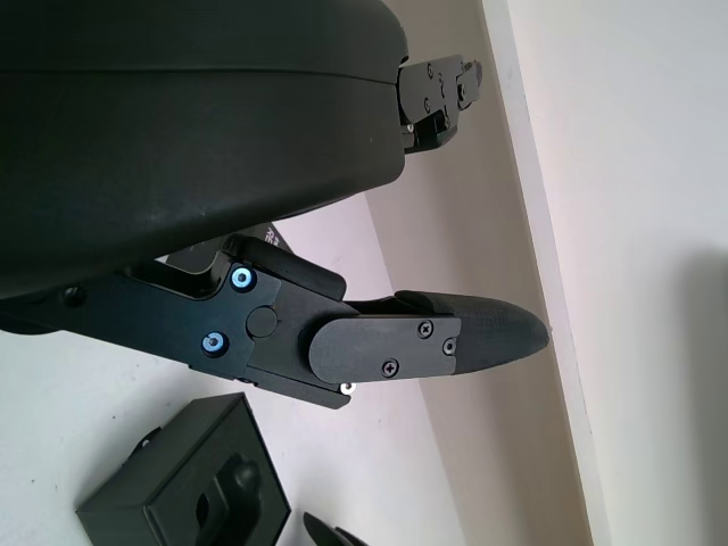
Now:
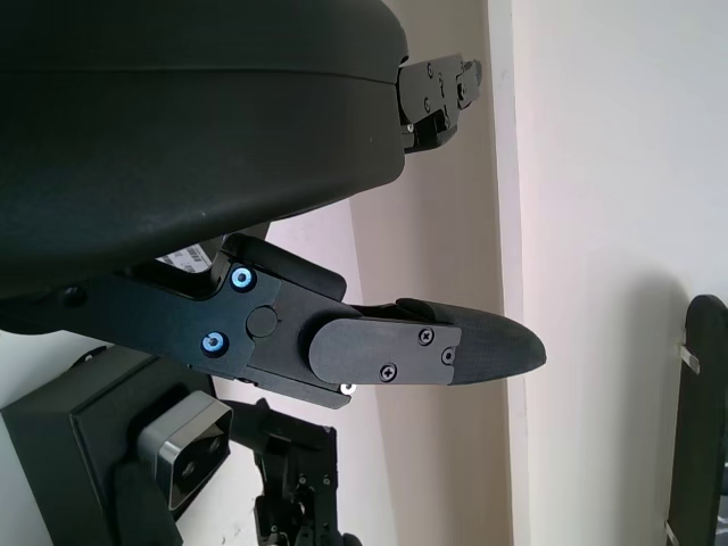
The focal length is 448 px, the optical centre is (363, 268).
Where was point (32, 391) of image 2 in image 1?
[103, 484]
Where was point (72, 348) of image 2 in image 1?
[133, 433]
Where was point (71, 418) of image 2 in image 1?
[144, 509]
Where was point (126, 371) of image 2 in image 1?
[187, 452]
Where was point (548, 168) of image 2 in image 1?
[571, 159]
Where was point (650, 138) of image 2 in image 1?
[674, 110]
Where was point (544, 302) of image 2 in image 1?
[589, 294]
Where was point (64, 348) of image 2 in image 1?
[126, 435]
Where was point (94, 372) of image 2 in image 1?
[158, 456]
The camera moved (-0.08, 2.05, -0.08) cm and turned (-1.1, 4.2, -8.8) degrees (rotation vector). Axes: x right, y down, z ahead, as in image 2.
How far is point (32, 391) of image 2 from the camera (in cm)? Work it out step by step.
Same point in image 1: (103, 484)
Lens distortion: small
Without the rotation = (103, 484) rotated by (1.1, -4.2, 8.8) degrees = (28, 437)
Parallax in y = 437 − 391 = 46 px
Pixels from centre = 437 − 268 = 169 px
Depth = (focal length × move down − pixels from centre × move ahead) ÷ parallax = (448 × 2.05 − 169 × (-0.08)) ÷ 46 = (918.4 − (-13.52)) ÷ 46 = 931.92 ÷ 46 = 20.3 cm
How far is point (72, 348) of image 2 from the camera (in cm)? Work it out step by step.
Same point in image 1: (133, 433)
Lens distortion: small
Without the rotation = (133, 433) rotated by (1.1, -4.2, 8.8) degrees = (68, 389)
Parallax in y = 389 − 348 = 41 px
Pixels from centre = 389 − 268 = 121 px
Depth = (focal length × move down − pixels from centre × move ahead) ÷ parallax = (448 × 2.05 − 121 × (-0.08)) ÷ 41 = (918.4 − (-9.68)) ÷ 41 = 928.08 ÷ 41 = 22.6 cm
